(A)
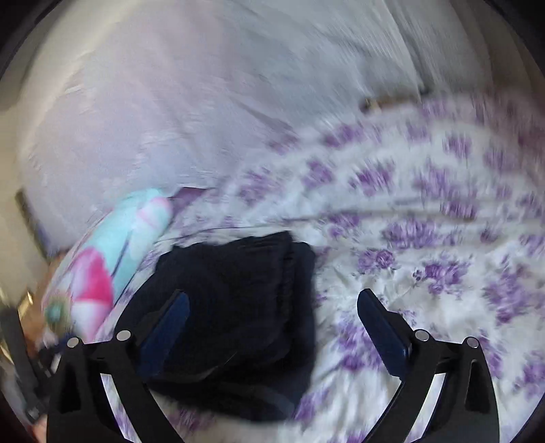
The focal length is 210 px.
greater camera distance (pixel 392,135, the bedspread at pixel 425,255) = pixel 392,135
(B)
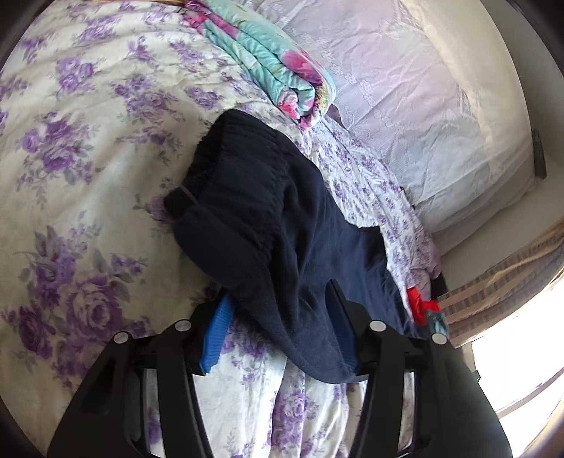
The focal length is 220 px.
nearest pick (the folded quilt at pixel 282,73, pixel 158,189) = pixel 158,189
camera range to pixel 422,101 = 60.7 cm
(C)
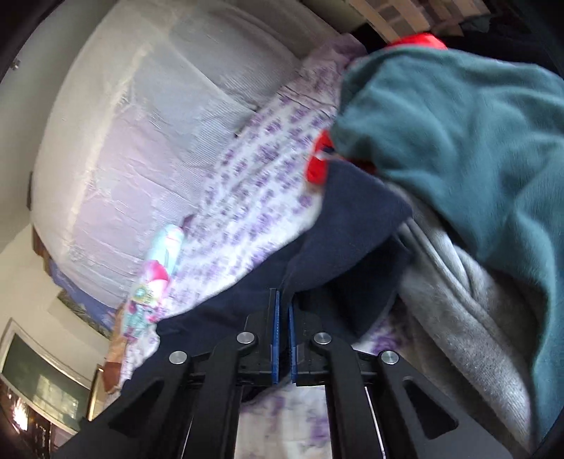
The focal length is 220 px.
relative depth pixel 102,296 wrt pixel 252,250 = 68.7 cm
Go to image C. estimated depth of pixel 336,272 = 10.6 cm
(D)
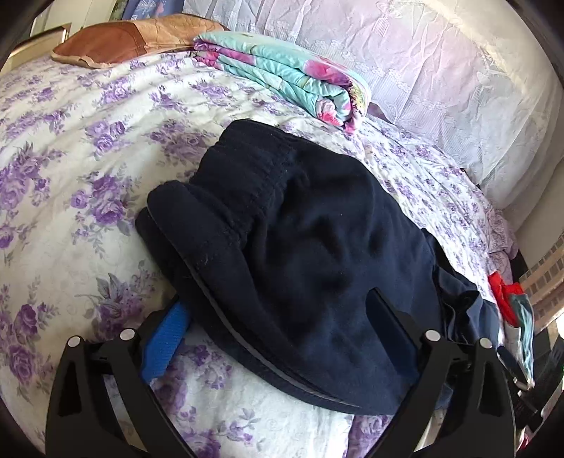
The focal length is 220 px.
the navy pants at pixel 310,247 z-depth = 11.4 cm
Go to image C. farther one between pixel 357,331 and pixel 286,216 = pixel 286,216
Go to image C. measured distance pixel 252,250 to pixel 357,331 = 25.5 cm
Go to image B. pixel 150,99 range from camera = 13.8 cm
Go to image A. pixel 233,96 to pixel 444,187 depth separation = 12.0 cm
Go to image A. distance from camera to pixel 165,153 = 42.4 cm
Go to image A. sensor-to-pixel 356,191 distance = 24.6 cm
